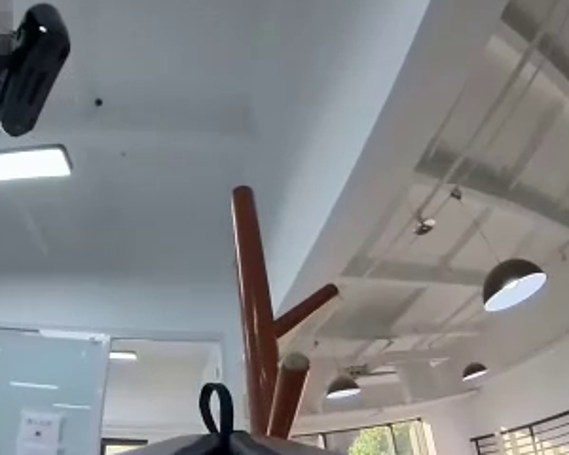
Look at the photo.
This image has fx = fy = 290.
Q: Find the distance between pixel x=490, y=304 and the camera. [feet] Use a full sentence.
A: The distance from the camera to pixel x=490, y=304 comes out to 6.3 feet.
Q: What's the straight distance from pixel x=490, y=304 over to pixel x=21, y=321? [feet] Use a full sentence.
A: In the real scene, pixel x=490, y=304 and pixel x=21, y=321 are separated by 12.5 feet, point to point.
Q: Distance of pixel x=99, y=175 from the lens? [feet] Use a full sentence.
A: In camera coordinates, pixel x=99, y=175 has a depth of 7.9 feet.
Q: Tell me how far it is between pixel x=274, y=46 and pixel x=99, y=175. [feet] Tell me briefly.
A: Straight-line distance, pixel x=274, y=46 to pixel x=99, y=175: 6.2 feet.
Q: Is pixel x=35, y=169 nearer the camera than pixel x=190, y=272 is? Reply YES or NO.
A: YES.
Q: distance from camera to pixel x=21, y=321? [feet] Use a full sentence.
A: Measured from the camera, pixel x=21, y=321 is 5.7 feet away.
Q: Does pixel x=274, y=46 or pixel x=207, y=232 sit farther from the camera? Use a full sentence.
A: Between pixel x=274, y=46 and pixel x=207, y=232, the more distant from the lens is pixel x=207, y=232.
